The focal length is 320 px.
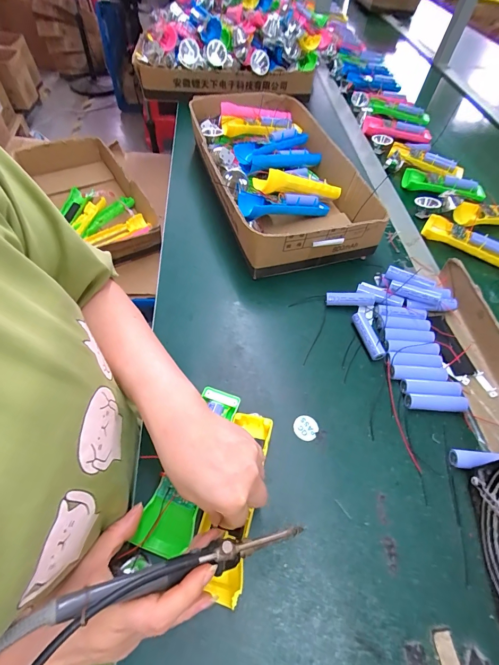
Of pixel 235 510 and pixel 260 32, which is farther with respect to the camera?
pixel 260 32

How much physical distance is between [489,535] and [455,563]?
1.59 inches

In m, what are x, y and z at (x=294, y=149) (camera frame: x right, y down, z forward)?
(0.084, -0.340, 0.600)

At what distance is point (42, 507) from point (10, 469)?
3.0 cm

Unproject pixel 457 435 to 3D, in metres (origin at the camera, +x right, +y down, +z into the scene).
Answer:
(0.234, 0.116, 0.363)

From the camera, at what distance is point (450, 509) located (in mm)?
317

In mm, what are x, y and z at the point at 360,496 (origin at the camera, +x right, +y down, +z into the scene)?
(110, 163, 321)

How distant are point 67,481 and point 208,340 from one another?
0.25 m

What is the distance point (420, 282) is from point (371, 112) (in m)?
0.62

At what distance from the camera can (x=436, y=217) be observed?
56.8 centimetres

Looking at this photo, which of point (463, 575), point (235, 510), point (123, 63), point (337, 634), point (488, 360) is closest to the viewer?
point (235, 510)

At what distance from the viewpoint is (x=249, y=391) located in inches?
14.86

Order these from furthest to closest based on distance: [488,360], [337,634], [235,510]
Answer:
[488,360] > [337,634] > [235,510]

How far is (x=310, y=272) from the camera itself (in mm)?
497

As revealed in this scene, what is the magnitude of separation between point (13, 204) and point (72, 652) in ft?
0.94

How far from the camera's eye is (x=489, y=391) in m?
0.39

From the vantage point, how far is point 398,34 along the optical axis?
140.6 centimetres

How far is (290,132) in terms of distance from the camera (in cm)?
61.8

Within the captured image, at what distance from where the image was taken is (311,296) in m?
0.46

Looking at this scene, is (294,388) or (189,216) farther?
(189,216)

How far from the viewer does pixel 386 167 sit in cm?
68.5

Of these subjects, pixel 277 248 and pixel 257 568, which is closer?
pixel 257 568

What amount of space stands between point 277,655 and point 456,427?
0.927ft
